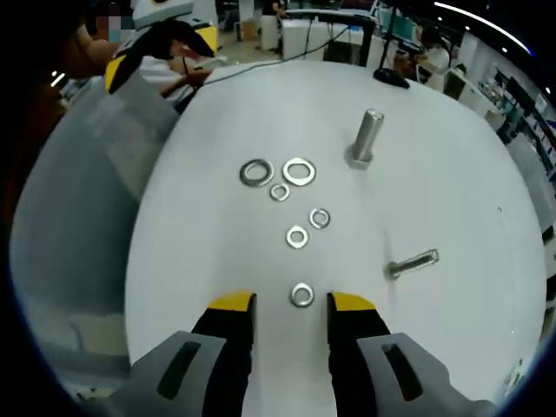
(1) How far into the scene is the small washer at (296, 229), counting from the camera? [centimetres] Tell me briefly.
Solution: 15.5 cm, roughly.
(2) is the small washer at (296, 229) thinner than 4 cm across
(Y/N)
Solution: Y
